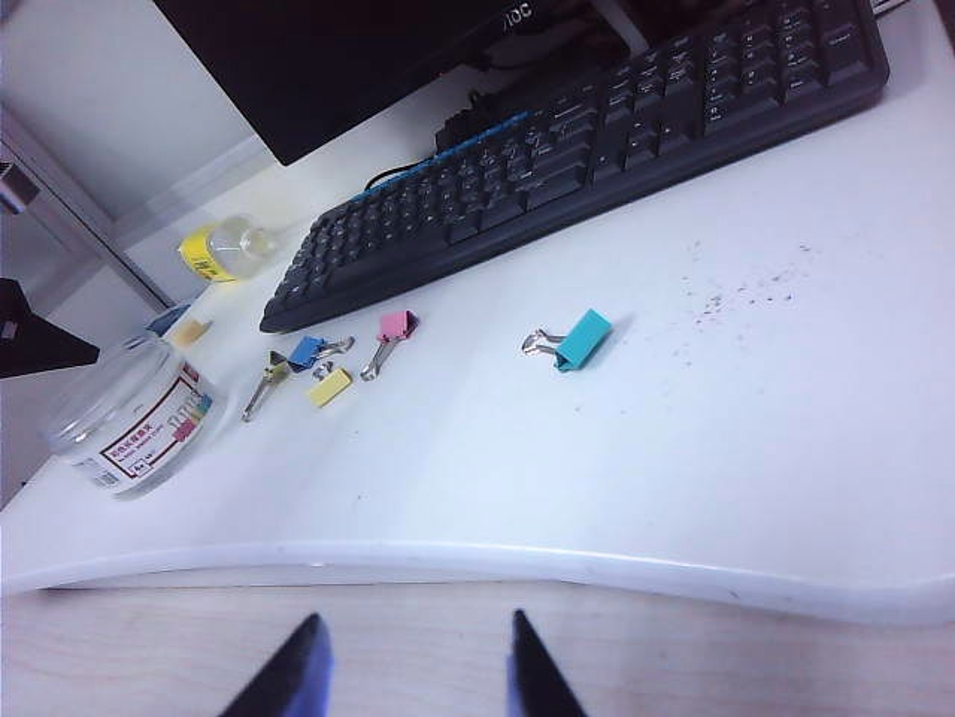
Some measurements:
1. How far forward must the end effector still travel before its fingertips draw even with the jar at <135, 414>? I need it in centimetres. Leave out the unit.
28.0
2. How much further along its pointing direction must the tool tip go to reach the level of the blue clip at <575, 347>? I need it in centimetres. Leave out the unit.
18.2
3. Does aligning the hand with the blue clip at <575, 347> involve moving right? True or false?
true
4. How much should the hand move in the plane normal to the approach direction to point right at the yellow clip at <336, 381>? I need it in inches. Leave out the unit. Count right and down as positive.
[-3.4, 5.6]
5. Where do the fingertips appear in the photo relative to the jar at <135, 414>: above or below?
below
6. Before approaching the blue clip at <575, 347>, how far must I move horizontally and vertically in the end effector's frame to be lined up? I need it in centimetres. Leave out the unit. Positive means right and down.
[4.2, 6.3]
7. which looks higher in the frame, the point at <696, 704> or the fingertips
the fingertips
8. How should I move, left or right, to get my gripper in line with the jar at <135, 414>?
left
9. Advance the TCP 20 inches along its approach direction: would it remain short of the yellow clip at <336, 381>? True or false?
false
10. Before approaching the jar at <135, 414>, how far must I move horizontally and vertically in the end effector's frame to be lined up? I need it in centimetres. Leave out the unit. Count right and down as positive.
[-21.8, 17.4]
